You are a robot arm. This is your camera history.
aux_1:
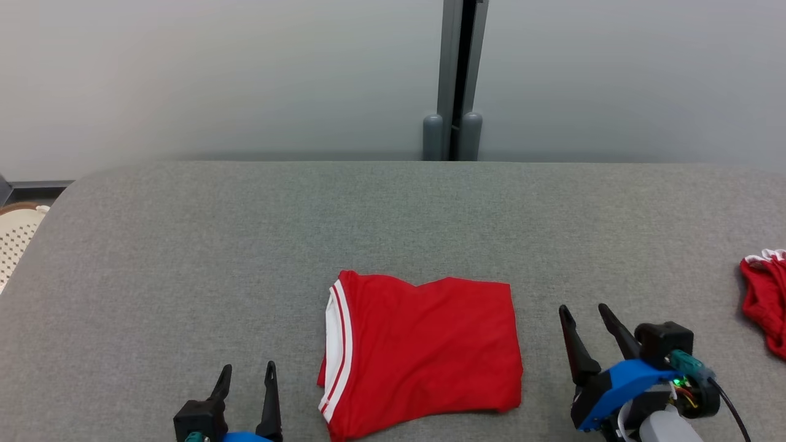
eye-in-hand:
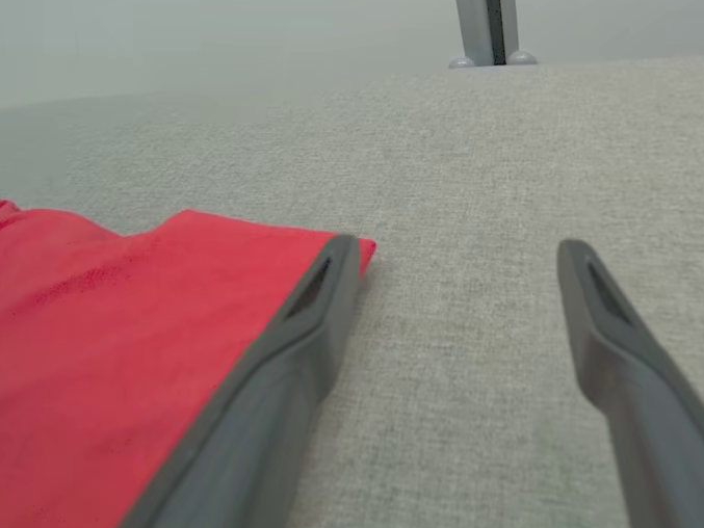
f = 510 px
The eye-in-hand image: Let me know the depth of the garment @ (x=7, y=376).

18.4cm

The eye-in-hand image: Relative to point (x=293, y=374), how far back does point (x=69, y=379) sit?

9.1cm

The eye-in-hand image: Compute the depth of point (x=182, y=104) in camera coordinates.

42.5cm

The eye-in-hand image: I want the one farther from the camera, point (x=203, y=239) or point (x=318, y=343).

Point (x=203, y=239)

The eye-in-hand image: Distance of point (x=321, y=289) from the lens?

9.5cm

